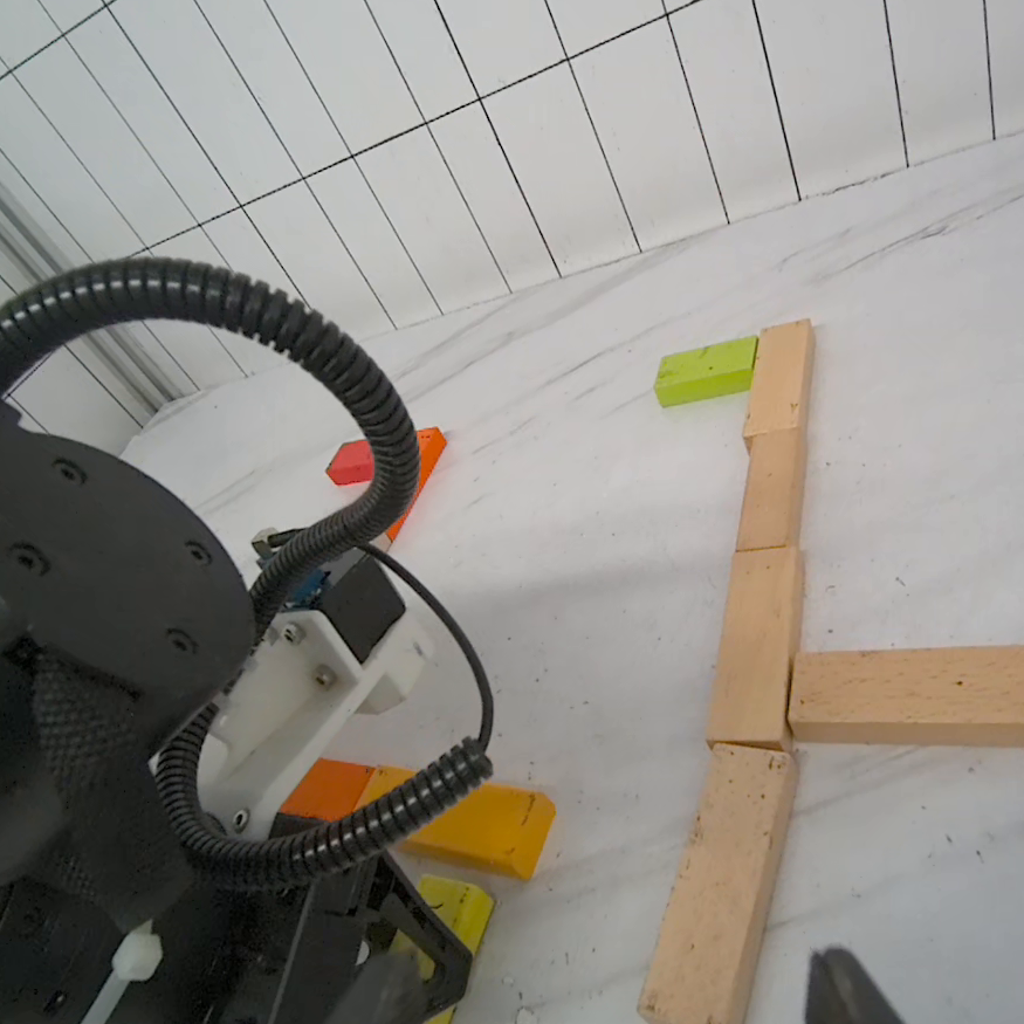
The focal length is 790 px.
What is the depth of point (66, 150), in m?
0.71
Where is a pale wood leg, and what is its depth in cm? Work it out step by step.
Location: (714, 899)
Edge pixels: (674, 884), (771, 906)
Size in the image = sqrt((771 - 674)**2 + (906 - 884)**2) = 99 px
Physical size ~ 3.2 cm
Distance from the camera = focal length * physical size / size in the image = 790 * 3.2 / 99 = 25.5 cm
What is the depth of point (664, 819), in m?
0.30
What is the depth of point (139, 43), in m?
0.62
